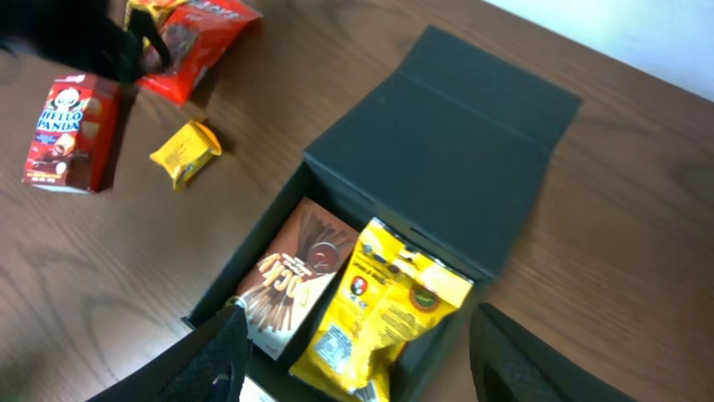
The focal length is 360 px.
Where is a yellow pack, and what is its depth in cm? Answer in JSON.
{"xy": [192, 146], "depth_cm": 41.5}
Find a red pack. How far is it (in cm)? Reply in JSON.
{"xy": [204, 24], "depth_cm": 44.5}
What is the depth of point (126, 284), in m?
0.411
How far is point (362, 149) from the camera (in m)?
0.347
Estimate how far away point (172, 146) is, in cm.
41.9
